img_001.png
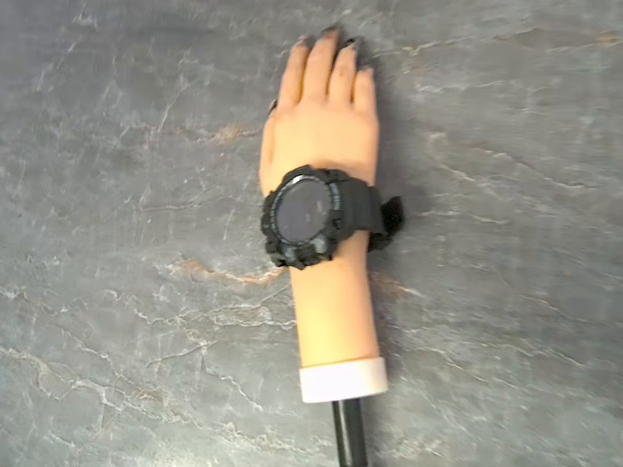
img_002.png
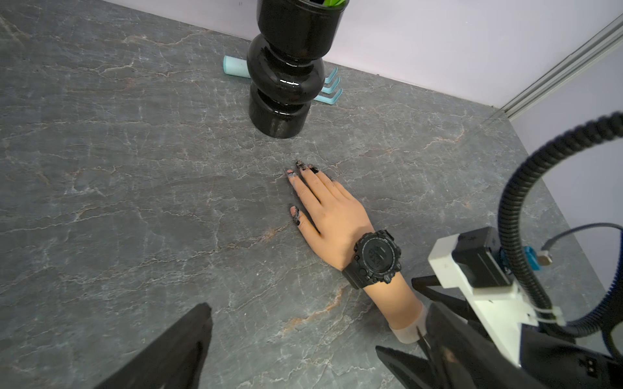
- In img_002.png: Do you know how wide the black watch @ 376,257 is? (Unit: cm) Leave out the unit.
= 6.8
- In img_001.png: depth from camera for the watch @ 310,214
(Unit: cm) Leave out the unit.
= 24.0
